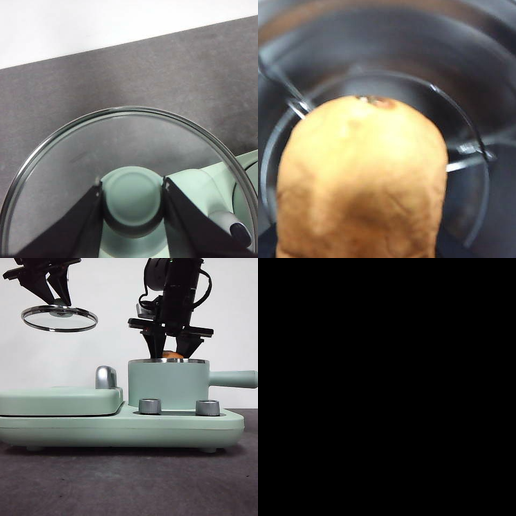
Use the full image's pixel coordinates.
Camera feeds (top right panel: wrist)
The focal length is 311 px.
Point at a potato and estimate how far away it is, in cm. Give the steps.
Location: (361, 198)
Endpoints: (276, 201), (442, 203)
Size in pixels = √((442 - 276)² + (203 - 201)²) = 166 px
Actual size ≈ 4.3 cm
Distance = focal length · actual size / size in pixels = 311 · 4.3 / 166 = 8.1 cm
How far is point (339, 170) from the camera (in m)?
0.075
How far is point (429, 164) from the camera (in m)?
0.078
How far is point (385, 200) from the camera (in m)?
0.073
